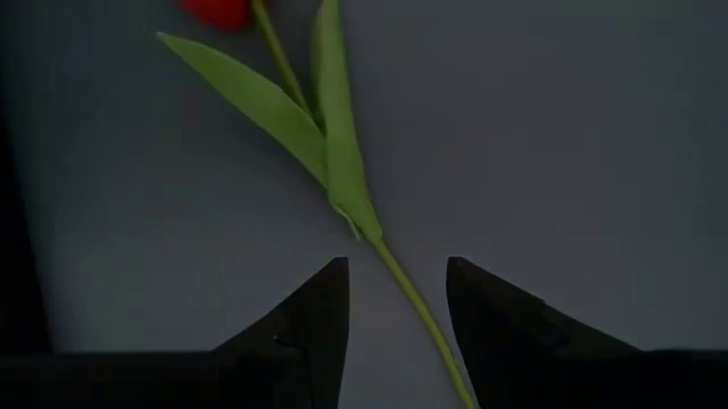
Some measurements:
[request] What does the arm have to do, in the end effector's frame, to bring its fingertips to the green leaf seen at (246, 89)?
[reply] 5 centimeters to the left, 5 centimeters up and 3 centimeters forward
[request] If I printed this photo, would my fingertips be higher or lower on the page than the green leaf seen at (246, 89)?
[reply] lower
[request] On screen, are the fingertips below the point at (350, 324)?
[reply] no
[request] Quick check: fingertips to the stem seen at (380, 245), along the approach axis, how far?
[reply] 5 centimeters
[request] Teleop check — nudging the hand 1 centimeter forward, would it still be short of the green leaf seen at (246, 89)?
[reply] yes
